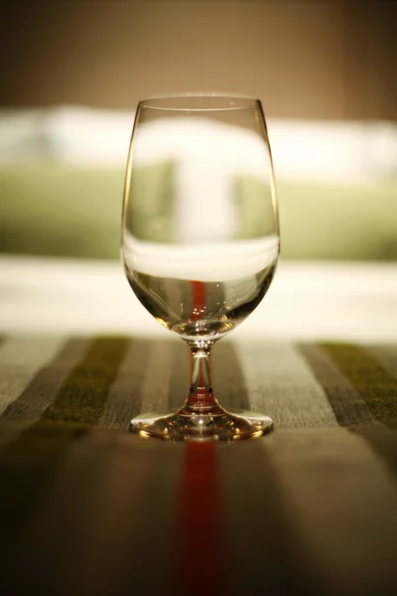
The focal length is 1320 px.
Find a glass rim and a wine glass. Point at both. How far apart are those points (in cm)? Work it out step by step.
Glass rim: pixel (199, 98), depth ≈ 63.0 cm
Wine glass: pixel (199, 239), depth ≈ 61.1 cm
Difference in the image plane ≈ 6.8 cm
Depth difference = 63.0 − 61.1 = 1.9 cm
Straight-line distance = √(difference in the image plane² + depth difference²) = √(6.8² + 1.9²) = 7.1 cm
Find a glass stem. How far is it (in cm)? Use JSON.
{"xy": [200, 386], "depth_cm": 65.1}
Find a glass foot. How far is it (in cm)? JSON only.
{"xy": [202, 426], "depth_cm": 61.9}
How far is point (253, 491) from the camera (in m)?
0.466
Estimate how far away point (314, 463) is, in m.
0.495
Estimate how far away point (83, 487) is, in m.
0.471
